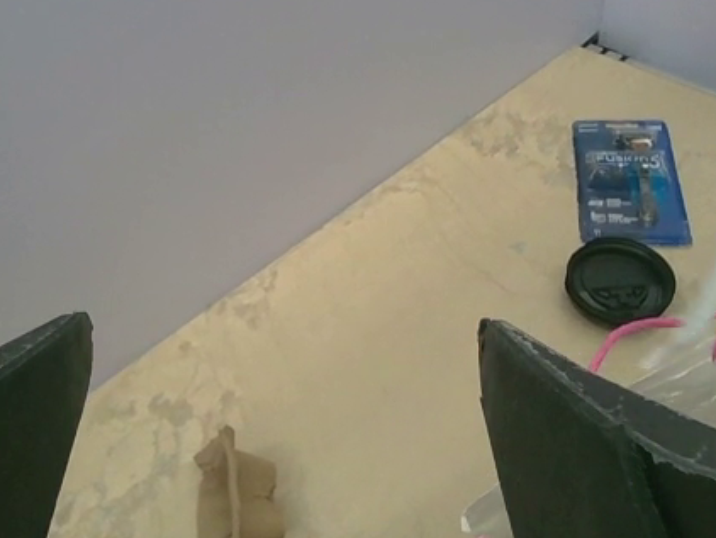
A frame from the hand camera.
required jaw opening for the black lid (millimeters): 94
sensor-to-black lid distance (millimeters): 603
